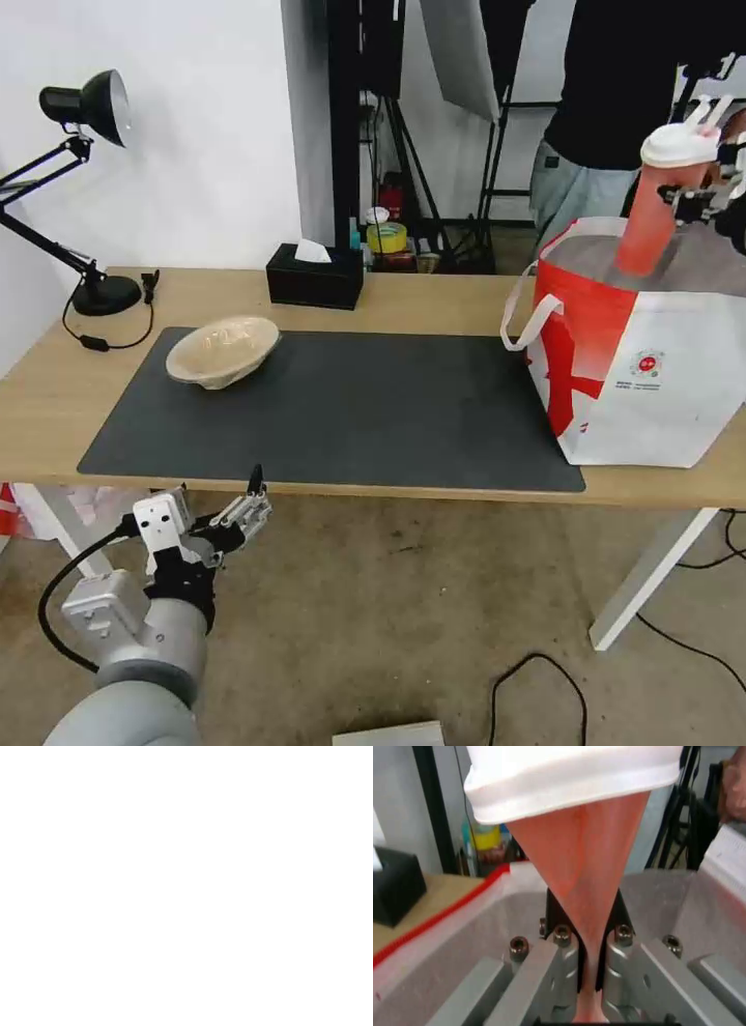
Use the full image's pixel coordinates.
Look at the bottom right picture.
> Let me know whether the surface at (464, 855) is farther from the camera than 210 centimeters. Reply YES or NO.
NO
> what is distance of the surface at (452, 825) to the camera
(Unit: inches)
33.4 inches
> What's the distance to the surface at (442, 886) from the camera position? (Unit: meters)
0.649 meters
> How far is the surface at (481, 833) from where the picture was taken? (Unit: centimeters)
83.7 centimeters
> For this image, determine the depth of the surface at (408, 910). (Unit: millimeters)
572 millimeters
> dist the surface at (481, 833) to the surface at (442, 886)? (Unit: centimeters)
24.6 centimeters
